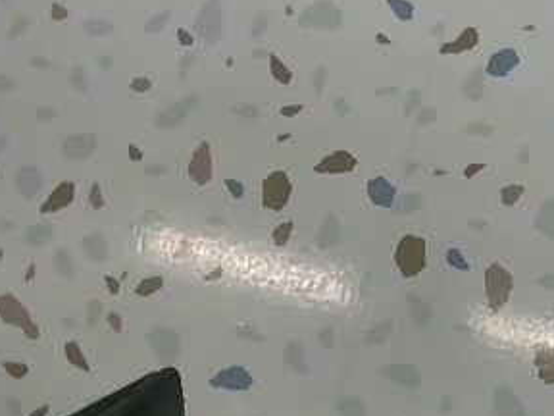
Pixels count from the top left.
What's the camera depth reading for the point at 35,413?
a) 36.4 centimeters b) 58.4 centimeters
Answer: a
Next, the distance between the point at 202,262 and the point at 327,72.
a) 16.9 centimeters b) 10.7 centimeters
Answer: b
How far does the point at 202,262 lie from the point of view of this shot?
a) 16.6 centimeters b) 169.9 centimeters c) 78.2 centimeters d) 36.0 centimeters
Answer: d
